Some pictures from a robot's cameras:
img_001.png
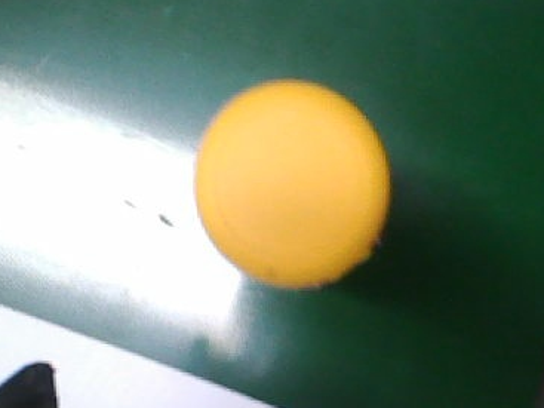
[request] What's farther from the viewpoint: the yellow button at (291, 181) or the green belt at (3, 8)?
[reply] green belt
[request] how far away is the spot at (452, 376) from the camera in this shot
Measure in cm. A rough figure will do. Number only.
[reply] 21
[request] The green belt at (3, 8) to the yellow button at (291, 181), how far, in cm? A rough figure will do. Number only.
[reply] 14
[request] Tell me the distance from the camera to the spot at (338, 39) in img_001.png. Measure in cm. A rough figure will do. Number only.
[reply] 21
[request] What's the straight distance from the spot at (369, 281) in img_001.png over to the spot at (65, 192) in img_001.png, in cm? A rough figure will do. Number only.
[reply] 9
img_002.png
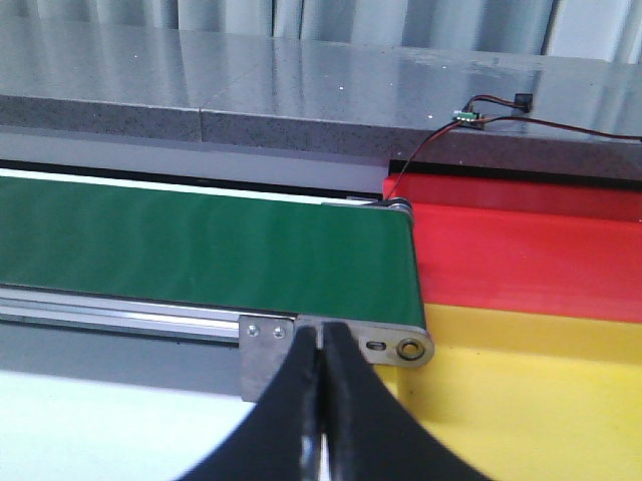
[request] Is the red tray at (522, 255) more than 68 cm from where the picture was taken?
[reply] nope
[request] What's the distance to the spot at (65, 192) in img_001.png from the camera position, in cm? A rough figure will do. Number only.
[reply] 22
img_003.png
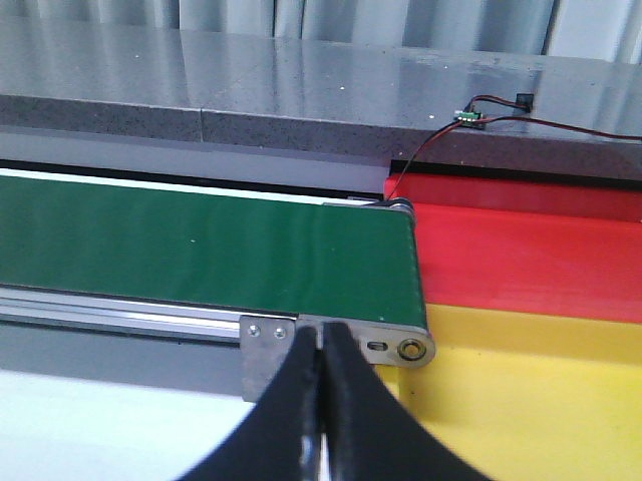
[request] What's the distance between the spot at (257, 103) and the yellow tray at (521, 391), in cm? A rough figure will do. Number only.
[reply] 42
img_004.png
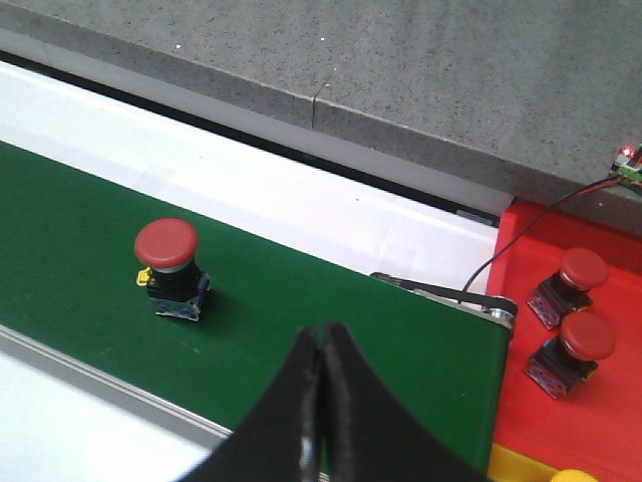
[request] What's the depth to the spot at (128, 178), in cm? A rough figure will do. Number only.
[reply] 54
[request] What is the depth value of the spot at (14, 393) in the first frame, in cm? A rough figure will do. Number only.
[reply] 10
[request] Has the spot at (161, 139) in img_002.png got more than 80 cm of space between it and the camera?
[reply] nope
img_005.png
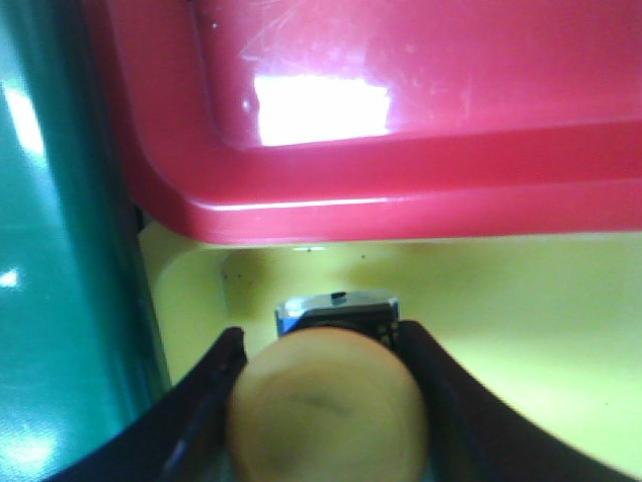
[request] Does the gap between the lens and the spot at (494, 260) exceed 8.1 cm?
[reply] yep
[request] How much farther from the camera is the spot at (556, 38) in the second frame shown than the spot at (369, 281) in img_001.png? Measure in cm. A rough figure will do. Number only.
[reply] 88
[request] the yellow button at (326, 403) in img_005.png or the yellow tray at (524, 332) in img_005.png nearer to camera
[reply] yellow button
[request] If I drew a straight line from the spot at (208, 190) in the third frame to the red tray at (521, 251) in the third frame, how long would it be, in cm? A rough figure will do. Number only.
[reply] 36
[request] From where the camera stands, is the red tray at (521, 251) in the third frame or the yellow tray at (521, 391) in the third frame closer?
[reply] yellow tray
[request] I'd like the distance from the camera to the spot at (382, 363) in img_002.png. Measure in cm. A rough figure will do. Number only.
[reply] 29
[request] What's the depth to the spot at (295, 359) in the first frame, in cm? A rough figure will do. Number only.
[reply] 21
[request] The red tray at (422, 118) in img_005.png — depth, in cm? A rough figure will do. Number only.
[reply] 16
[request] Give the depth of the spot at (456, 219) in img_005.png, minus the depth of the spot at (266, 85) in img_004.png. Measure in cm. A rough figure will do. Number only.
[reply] -37
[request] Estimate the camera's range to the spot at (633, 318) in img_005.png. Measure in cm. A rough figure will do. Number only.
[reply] 17
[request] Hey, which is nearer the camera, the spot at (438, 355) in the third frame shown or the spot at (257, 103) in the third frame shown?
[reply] spot at (438, 355) in the third frame shown
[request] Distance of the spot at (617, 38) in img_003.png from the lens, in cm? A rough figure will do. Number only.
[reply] 107
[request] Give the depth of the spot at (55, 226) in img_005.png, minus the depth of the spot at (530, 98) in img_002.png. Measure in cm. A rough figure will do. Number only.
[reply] -51
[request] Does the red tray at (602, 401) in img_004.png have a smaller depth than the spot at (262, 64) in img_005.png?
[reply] nope
